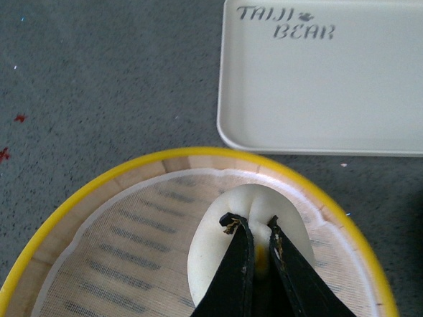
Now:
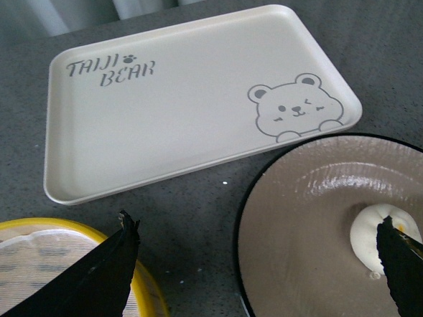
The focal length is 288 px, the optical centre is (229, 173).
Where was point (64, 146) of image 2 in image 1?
[235, 88]
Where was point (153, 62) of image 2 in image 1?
[333, 27]
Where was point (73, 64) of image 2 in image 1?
[244, 8]
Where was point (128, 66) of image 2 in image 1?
[304, 24]
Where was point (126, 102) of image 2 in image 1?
[301, 60]
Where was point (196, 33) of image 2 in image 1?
[382, 7]
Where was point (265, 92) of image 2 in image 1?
out of view
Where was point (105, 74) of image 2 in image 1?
[278, 27]
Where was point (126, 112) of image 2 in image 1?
[302, 72]
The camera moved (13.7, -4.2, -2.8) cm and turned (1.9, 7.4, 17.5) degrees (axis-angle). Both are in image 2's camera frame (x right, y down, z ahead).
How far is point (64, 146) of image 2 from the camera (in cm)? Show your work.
Same point in image 1: (235, 88)
Lens distortion: small
Without the rotation = (235, 88) rotated by (-1.9, -7.4, -17.5) degrees = (174, 105)
Parallax in x = 174 - 64 = 110 px
Pixels from centre = 174 - 229 = -55 px
Depth = (focal length × move right - pixels from centre × move ahead) / parallax = (288 × 13.7 - (-55) × (-2.8)) / 110 = (3945.6 - 154) / 110 = 3791.6 / 110 = 34.5 cm
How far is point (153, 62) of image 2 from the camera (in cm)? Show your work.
Same point in image 1: (333, 27)
Lens distortion: small
Without the rotation = (333, 27) rotated by (-1.9, -7.4, -17.5) degrees = (247, 25)
Parallax in x = 247 - 153 = 94 px
Pixels from centre = 247 - 229 = 18 px
Depth = (focal length × move right - pixels from centre × move ahead) / parallax = (288 × 13.7 - 18 × (-2.8)) / 94 = (3945.6 - (-50.4)) / 94 = 3996 / 94 = 42.5 cm
